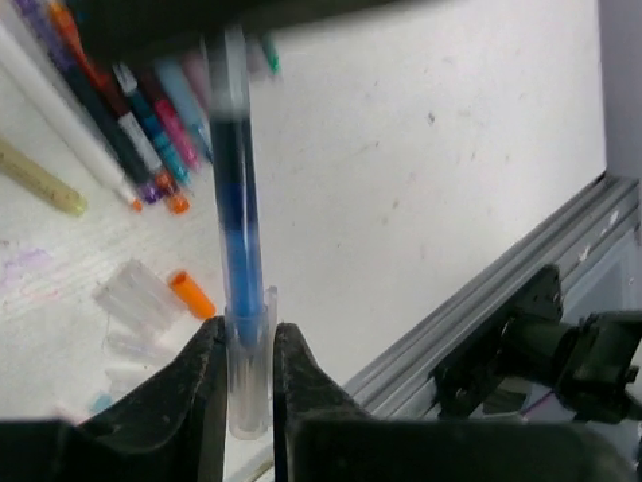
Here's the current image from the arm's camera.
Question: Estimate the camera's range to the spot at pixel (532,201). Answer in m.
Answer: 0.533

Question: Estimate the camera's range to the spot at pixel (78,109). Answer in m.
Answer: 0.245

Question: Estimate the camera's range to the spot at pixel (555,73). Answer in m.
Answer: 0.524

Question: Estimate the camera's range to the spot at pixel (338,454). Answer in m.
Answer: 0.033

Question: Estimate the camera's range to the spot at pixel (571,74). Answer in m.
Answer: 0.544

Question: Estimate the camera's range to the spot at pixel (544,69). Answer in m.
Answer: 0.510

